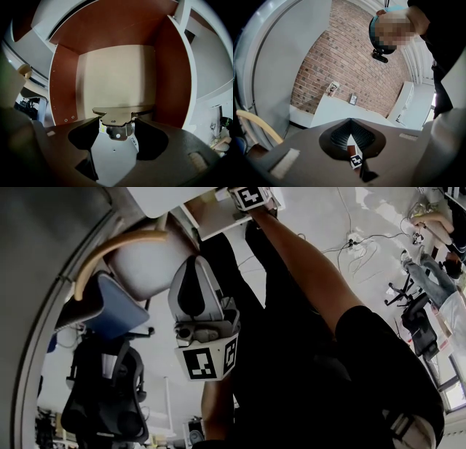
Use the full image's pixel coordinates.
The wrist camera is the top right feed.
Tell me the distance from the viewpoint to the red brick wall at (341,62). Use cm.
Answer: I'd estimate 62.5 centimetres.
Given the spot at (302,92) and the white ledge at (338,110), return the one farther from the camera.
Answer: the spot at (302,92)
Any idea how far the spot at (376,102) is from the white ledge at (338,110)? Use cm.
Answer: Close to 84.7 centimetres.
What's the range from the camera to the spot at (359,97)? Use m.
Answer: 0.850 metres from the camera.
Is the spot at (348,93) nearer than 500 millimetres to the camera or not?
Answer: nope
